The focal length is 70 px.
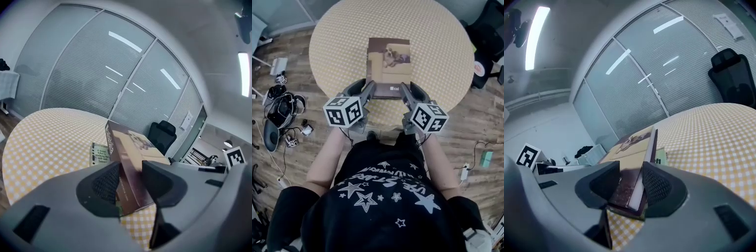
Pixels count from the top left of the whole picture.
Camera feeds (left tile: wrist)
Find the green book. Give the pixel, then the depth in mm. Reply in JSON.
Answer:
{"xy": [99, 154], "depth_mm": 242}

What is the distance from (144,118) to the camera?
1.28 m

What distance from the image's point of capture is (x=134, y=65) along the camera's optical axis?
91.8 cm

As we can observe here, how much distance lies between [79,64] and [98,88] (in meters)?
0.45

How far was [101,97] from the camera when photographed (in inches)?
38.66

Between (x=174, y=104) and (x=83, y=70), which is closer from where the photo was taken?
(x=83, y=70)

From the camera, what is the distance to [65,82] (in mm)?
763

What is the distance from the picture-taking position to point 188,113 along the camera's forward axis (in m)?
1.54

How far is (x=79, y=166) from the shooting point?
0.627 feet

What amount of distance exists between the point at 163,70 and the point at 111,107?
3.685 ft

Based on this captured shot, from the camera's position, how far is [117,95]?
3.367 ft

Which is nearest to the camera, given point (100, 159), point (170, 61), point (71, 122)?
point (100, 159)

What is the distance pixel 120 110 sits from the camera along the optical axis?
1125 mm

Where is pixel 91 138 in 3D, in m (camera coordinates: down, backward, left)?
(0.063, -0.368, 0.182)

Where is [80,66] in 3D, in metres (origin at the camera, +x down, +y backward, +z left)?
(-0.799, -0.747, 0.617)

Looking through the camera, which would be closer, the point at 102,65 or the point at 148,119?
the point at 102,65

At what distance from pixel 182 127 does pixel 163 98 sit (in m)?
1.05

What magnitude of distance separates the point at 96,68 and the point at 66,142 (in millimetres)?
1035
